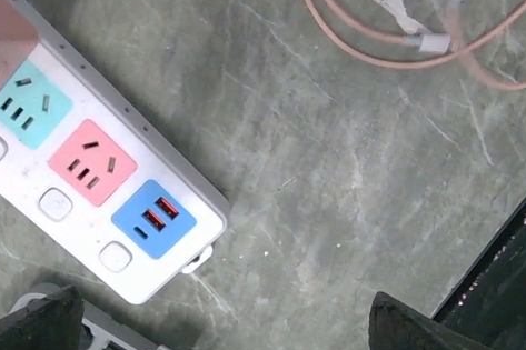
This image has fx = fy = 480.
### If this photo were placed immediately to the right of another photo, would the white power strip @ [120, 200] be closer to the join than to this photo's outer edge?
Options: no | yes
yes

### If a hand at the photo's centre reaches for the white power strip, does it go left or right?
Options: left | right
left

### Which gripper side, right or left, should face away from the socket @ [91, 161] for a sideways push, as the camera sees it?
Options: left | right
right

